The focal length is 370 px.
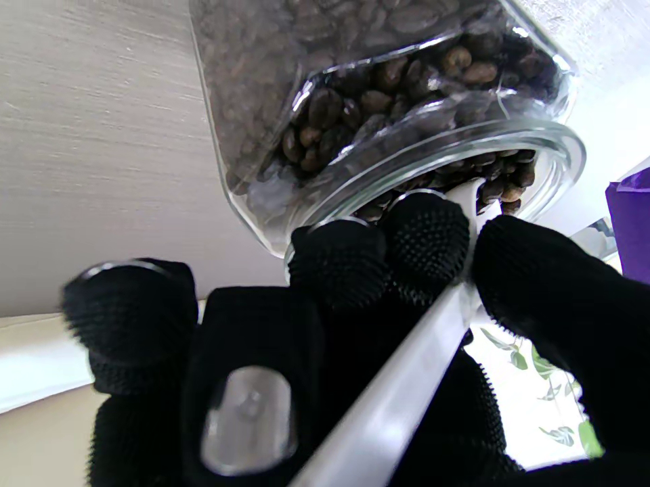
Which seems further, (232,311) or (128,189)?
(128,189)

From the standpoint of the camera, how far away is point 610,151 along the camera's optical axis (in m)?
0.454

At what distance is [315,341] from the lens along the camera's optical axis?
0.199 feet

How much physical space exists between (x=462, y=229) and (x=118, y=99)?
7.57 inches

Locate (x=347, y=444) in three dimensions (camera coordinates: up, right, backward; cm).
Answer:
(-2.7, 0.3, -5.0)

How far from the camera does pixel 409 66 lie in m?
0.086

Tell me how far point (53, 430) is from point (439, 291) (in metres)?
0.375

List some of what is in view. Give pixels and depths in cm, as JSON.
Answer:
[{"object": "white spoon", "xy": [407, 379], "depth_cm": 6.1}]

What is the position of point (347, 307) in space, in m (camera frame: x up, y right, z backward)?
(-0.013, 0.004, -0.074)

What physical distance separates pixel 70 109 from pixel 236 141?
0.460 feet

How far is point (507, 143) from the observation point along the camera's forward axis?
0.093m

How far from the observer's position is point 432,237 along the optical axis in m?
0.077

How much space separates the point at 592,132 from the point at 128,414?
479 millimetres

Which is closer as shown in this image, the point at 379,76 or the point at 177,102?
the point at 379,76

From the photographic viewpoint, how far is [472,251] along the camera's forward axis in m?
0.087

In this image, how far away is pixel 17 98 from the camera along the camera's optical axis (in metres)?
0.174

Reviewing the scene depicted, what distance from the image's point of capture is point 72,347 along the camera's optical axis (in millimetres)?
336

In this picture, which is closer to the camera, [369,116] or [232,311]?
[232,311]
